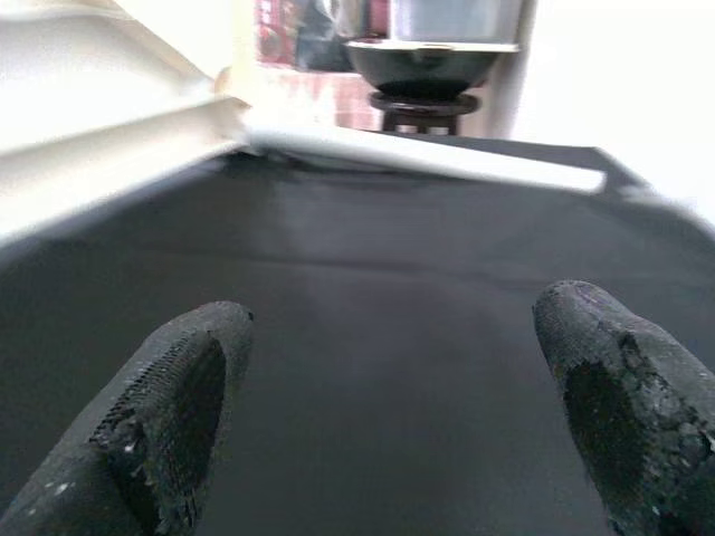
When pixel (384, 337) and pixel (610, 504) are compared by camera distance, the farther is pixel (384, 337).
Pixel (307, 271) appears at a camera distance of 13.1 inches.
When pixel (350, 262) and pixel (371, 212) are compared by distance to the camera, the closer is pixel (350, 262).
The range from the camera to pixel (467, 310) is 11.6 inches.
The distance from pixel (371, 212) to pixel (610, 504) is 14.4 inches.
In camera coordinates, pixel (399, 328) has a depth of 11.0 inches.
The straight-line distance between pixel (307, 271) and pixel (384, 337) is 3.5 inches.
